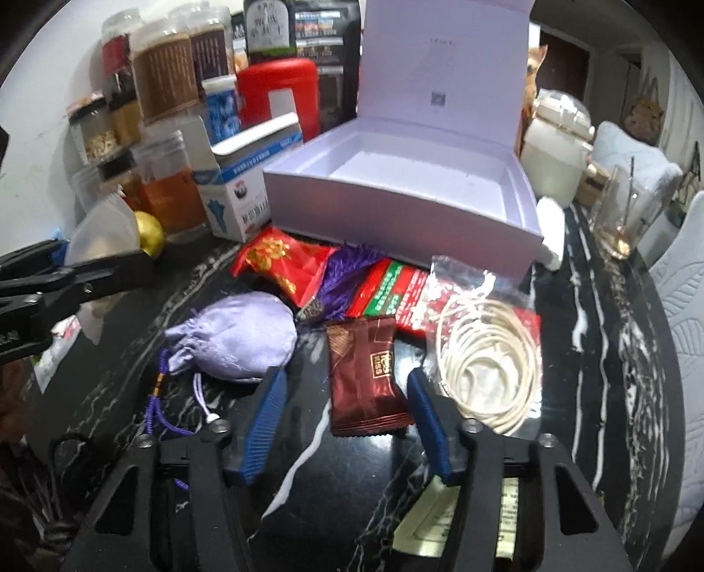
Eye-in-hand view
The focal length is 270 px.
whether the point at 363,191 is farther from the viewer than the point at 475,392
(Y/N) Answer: Y.
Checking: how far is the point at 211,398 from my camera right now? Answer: ~13.5cm.
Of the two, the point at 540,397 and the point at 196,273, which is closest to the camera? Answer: The point at 540,397.
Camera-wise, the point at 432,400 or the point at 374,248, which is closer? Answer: The point at 432,400.
